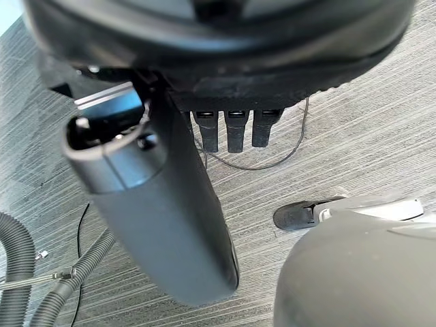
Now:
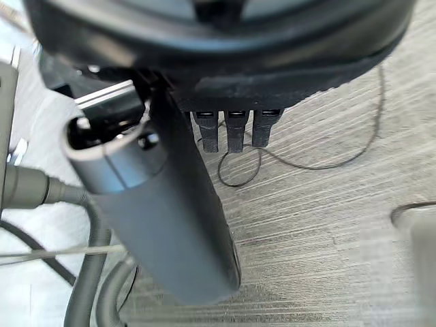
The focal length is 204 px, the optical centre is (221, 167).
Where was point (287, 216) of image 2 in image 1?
[234, 216]
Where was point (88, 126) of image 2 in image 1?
on the gripper
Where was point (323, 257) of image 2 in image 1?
[267, 250]
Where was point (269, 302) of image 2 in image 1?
[222, 302]
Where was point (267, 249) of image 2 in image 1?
hidden
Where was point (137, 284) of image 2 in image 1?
[83, 310]
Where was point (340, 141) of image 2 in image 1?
[275, 142]
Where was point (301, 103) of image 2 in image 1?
hidden
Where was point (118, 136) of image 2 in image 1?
on the gripper
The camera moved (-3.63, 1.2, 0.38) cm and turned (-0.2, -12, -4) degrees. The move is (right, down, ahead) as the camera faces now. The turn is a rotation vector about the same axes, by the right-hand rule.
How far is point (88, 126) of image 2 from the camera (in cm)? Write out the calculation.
Same point in image 1: it moves with the camera, so can't triangulate
Depth ≈ 5.2 cm
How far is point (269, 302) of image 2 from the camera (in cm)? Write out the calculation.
Same point in image 1: (222, 302)
Lens distortion: small
With the camera's turn undone = (222, 302) rotated by (0.2, 12, 4) degrees = (256, 305)
Shift in x = 256 - 269 = -13 px
Pixels from centre = 256 - 221 = 35 px
Depth = (focal length × move right - pixels from centre × move ahead) / shift = (204 × (-3.63) - 35 × 0.38) / (-13) = (-740.52 - 13.3) / (-13) = -753.82 / (-13) = 58.0 cm
